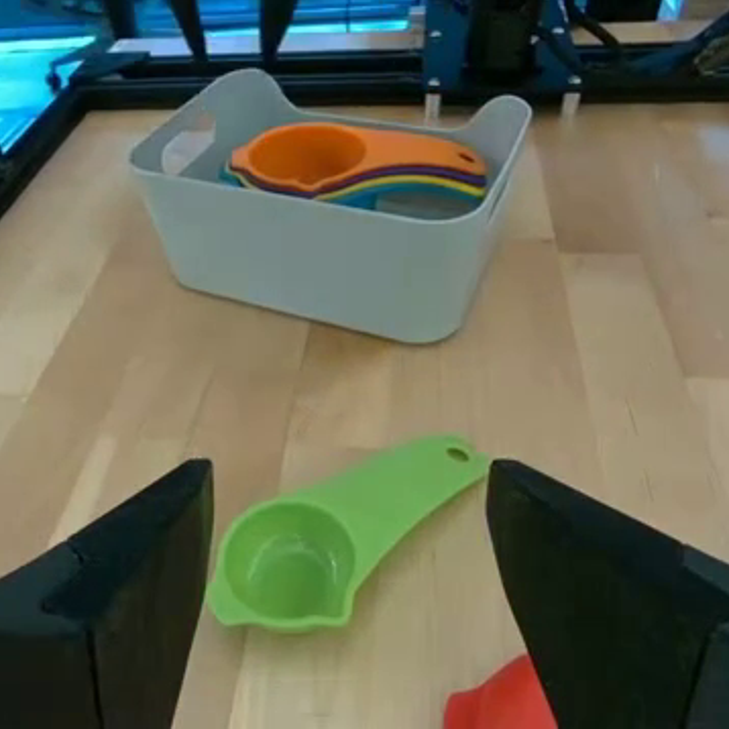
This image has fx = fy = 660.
The pale grey basket at (373,271) is positioned to the gripper's right.
Moving straight along its axis, the tool tip reaches the level of the pale grey basket at (373,271) after 8.6in.
The end effector reaches the green cup at (306,544) with its fingertips after moving 0.1in left, 3.9in down and 4.9in forward.
